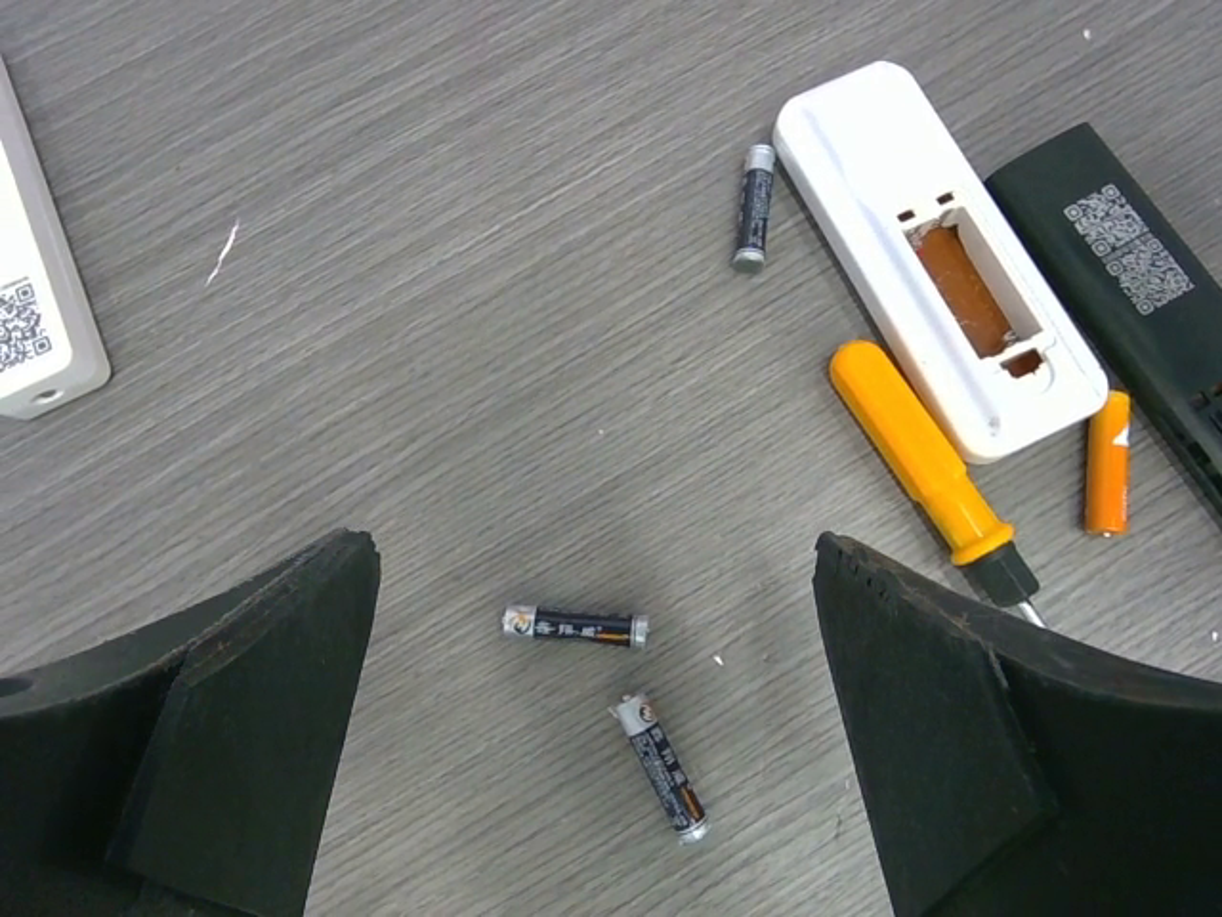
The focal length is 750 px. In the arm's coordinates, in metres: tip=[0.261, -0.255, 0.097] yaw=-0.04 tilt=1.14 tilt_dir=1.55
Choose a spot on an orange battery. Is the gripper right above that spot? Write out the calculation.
Orange battery: pixel (1110, 425)
Where the gripper would land: (613, 590)
Error right in the picture: about 0.147 m
Error up in the picture: about 0.046 m
Picture right, in the arm's axes = (cos(yaw), sin(yaw)) = (cos(-0.04), sin(-0.04)) = (0.999, -0.040)
Picture up, in the arm's axes = (-sin(yaw), cos(yaw)) = (0.040, 0.999)
Move = error right * picture right + error up * picture up = 0.147 * (0.999, -0.040) + 0.046 * (0.040, 0.999) = (0.149, 0.040) m
Target = tip + move = (0.261, -0.255) + (0.149, 0.040) = (0.410, -0.215) m
Length of the move = sqrt(0.149^2 + 0.040^2) = 0.154 m
Lined up (within 0.02 m)? 0.154 >= 0.02, so no
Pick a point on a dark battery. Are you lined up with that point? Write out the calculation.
Dark battery: pixel (537, 621)
Where the gripper would land: (613, 590)
Error right in the picture: about -0.022 m
Error up in the picture: about -0.009 m
Picture right, in the arm's axes = (cos(yaw), sin(yaw)) = (cos(-0.04), sin(-0.04)) = (0.999, -0.040)
Picture up, in the arm's axes = (-sin(yaw), cos(yaw)) = (0.040, 0.999)
Move = error right * picture right + error up * picture up = -0.022 * (0.999, -0.040) + (-0.009) * (0.040, 0.999) = (-0.022, -0.008) m
Target = tip + move = (0.261, -0.255) + (-0.022, -0.008) = (0.239, -0.263) m
Length of the move = sqrt((-0.022)^2 + (-0.008)^2) = 0.023 m
Lined up (within 0.02 m)? 0.023 >= 0.02, so no
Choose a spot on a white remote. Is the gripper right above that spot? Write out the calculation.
White remote: pixel (52, 354)
Where the gripper would land: (613, 590)
Error right in the picture: about -0.172 m
Error up in the picture: about 0.072 m
Picture right, in the arm's axes = (cos(yaw), sin(yaw)) = (cos(-0.04), sin(-0.04)) = (0.999, -0.040)
Picture up, in the arm's axes = (-sin(yaw), cos(yaw)) = (0.040, 0.999)
Move = error right * picture right + error up * picture up = -0.172 * (0.999, -0.040) + 0.072 * (0.040, 0.999) = (-0.169, 0.079) m
Target = tip + move = (0.261, -0.255) + (-0.169, 0.079) = (0.092, -0.176) m
Length of the move = sqrt((-0.169)^2 + 0.079^2) = 0.187 m
Lined up (within 0.02 m)? 0.187 >= 0.02, so no
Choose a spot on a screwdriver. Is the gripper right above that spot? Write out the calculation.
Screwdriver: pixel (909, 440)
Where the gripper would land: (613, 590)
Error right in the picture: about 0.086 m
Error up in the picture: about 0.040 m
Picture right, in the arm's axes = (cos(yaw), sin(yaw)) = (cos(-0.04), sin(-0.04)) = (0.999, -0.040)
Picture up, in the arm's axes = (-sin(yaw), cos(yaw)) = (0.040, 0.999)
Move = error right * picture right + error up * picture up = 0.086 * (0.999, -0.040) + 0.040 * (0.040, 0.999) = (0.088, 0.037) m
Target = tip + move = (0.261, -0.255) + (0.088, 0.037) = (0.349, -0.218) m
Length of the move = sqrt(0.088^2 + 0.037^2) = 0.095 m
Lined up (within 0.02 m)? 0.095 >= 0.02, so no
